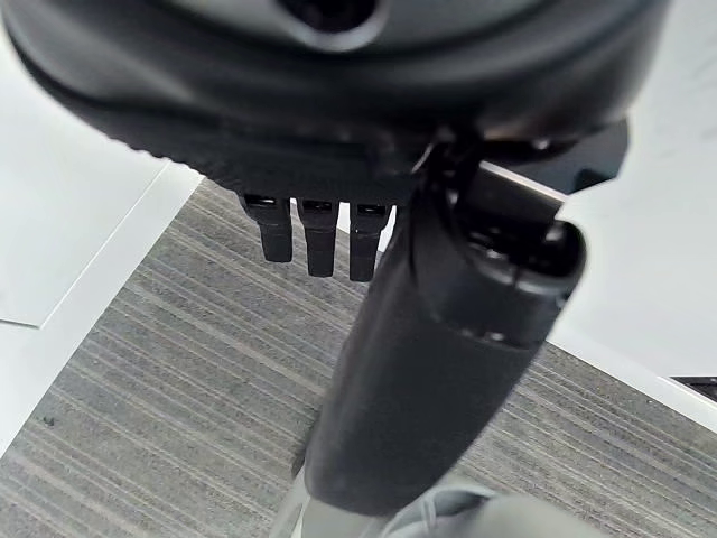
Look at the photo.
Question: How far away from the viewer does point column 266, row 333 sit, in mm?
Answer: 591 millimetres

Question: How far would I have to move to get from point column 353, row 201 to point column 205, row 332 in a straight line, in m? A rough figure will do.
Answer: 0.59 metres

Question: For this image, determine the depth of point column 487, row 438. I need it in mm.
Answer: 625 millimetres

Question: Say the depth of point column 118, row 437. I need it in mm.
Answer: 527 millimetres

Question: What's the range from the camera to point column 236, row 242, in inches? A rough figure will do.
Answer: 25 inches

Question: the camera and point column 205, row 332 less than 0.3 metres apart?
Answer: no

